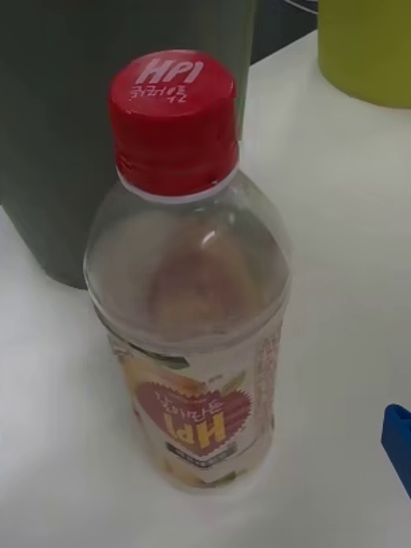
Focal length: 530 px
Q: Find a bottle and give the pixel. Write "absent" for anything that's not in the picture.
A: (189, 296)
